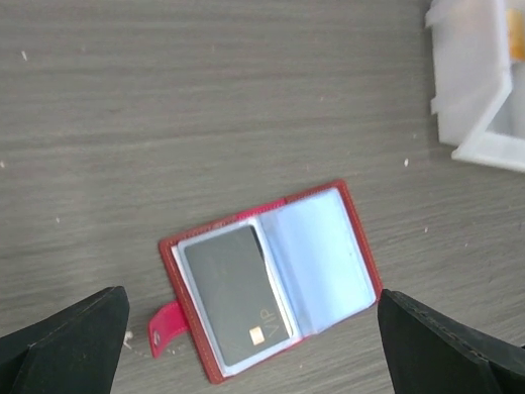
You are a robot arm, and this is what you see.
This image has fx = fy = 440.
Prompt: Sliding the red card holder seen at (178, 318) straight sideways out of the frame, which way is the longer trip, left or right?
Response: right

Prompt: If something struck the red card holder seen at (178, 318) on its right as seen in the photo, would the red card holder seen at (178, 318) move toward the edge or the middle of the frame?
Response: the edge

